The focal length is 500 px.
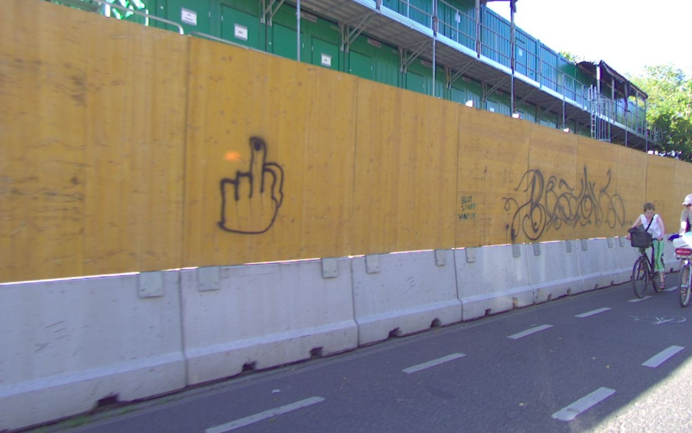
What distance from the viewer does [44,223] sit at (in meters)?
3.79

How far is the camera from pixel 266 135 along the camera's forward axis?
4.91m

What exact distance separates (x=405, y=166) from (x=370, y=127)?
805 millimetres

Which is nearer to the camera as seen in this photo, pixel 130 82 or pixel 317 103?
pixel 130 82

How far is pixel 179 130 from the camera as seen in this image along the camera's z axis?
4.42 metres

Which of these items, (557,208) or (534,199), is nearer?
(534,199)

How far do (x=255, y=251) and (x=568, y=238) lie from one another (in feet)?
22.4

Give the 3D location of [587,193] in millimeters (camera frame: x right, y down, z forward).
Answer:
(4856, -450, 9932)

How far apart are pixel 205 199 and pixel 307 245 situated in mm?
1234

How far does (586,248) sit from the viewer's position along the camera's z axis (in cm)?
995

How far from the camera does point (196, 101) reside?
4477mm

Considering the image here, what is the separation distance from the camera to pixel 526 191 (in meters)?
8.33

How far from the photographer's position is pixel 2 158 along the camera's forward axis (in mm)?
3573

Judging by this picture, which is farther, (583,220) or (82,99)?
(583,220)

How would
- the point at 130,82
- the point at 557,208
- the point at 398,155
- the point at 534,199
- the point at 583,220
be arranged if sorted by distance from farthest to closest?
the point at 583,220 → the point at 557,208 → the point at 534,199 → the point at 398,155 → the point at 130,82

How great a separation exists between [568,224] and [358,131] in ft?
18.6

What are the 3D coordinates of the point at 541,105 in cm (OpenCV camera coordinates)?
(844, -461, 2122)

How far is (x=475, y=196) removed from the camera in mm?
7350

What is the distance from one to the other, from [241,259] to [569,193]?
6.99 m

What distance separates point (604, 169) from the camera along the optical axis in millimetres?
10393

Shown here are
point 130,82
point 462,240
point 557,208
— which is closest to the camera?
point 130,82

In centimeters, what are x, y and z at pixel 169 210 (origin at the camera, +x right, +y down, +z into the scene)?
(-157, -5, 442)

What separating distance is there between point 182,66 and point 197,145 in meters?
0.68
